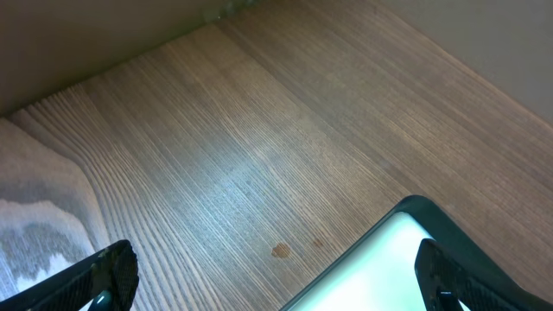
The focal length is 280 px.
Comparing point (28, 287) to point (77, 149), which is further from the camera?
point (77, 149)

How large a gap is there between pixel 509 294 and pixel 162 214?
31.4cm

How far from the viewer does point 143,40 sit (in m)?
0.417

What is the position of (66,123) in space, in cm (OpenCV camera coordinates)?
(-27.6, -4.4, 36.4)

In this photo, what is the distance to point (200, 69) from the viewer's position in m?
0.417

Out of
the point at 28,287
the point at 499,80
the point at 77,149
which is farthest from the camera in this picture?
the point at 499,80

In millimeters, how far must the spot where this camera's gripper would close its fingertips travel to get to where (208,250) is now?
228

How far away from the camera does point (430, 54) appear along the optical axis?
0.463 m

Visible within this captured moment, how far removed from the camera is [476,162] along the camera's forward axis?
0.372 meters

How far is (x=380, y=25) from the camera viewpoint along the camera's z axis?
1.606ft

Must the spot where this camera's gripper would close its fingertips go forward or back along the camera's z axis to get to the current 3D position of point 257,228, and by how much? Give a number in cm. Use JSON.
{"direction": "forward", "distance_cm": 21.9}

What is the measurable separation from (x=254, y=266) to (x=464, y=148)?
32.1cm

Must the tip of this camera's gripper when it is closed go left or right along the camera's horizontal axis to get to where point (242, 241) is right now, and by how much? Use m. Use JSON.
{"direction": "left", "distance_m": 0.037}

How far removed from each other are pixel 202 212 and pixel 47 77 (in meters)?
0.283

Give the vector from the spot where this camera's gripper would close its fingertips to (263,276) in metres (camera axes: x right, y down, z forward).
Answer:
(-0.013, 0.092, 0.196)

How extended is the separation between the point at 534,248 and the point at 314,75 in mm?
350

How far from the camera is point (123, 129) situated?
1.195 feet

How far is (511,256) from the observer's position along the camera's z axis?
12.50 inches

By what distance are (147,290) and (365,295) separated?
0.221m

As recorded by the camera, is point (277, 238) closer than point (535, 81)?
Yes

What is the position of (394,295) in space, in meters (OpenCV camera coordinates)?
(0.122, 0.144, 0.288)

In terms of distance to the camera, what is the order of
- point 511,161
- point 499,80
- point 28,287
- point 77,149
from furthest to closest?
point 499,80
point 511,161
point 77,149
point 28,287

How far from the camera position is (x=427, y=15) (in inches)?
18.40

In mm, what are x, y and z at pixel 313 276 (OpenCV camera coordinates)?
(38, 127, 294)

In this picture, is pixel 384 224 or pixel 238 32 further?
pixel 238 32

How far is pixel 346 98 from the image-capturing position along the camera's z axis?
0.409 meters

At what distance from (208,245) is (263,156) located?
12.4cm
